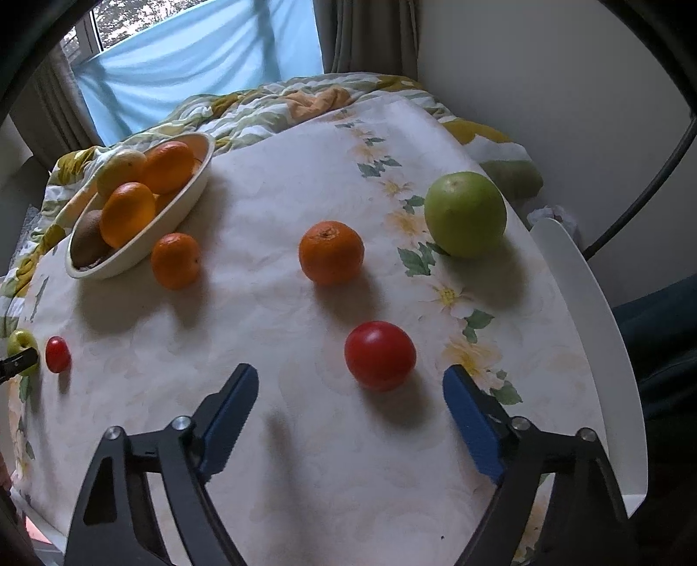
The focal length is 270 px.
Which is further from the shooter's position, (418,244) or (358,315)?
(418,244)

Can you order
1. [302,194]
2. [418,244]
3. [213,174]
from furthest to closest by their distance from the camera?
[213,174] > [302,194] > [418,244]

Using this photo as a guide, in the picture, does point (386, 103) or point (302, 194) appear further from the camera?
point (386, 103)

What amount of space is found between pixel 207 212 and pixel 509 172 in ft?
1.519

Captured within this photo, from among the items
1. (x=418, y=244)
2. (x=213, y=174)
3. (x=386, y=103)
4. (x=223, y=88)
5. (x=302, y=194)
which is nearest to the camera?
(x=418, y=244)

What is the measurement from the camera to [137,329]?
5.84 inches

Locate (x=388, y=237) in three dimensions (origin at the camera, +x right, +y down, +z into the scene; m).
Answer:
(0.026, -0.039, 0.172)

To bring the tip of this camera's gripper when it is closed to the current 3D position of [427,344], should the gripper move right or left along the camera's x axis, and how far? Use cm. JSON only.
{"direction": "right", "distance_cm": 4.0}

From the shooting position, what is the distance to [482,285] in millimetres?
149

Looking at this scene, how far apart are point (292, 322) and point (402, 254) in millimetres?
79

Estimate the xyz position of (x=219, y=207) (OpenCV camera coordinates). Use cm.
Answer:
(-11.0, -7.6, 19.9)

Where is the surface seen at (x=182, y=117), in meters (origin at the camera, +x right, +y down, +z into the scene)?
(-0.668, -0.720, 0.734)

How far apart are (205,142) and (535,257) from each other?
30.6cm

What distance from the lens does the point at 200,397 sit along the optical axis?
12.7 cm

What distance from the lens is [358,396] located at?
4.96 inches

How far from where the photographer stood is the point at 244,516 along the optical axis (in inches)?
3.73

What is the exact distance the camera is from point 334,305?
0.493ft

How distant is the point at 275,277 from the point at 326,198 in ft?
0.247

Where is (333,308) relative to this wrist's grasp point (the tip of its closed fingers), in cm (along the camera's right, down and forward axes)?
(-1.0, -3.0, 2.1)

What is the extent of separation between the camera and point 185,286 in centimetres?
16.2

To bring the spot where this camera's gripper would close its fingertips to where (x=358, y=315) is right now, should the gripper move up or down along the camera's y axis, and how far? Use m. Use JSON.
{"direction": "up", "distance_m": 0.026}

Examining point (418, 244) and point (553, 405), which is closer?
point (553, 405)

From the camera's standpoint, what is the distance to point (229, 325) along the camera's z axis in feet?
0.484

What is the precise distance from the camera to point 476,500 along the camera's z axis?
0.305 feet

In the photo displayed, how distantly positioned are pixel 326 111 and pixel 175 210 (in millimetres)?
703

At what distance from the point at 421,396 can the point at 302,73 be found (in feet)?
5.095

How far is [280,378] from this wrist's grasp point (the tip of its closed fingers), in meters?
0.037
